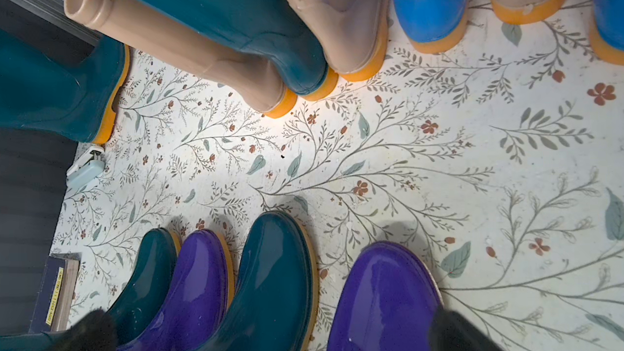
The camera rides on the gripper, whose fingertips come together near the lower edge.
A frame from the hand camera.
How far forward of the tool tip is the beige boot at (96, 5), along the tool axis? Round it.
Approximately 19 cm.
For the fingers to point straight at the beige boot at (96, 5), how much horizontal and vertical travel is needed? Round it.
Move 13 cm left and 6 cm up to align with the beige boot at (96, 5).
